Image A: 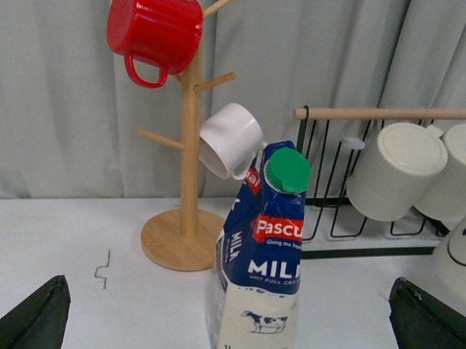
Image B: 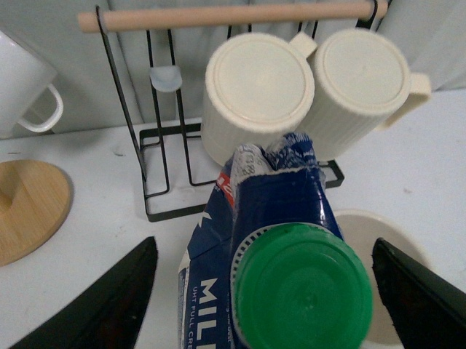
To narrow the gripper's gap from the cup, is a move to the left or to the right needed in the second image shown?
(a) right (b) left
a
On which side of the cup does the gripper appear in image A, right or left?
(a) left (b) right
b
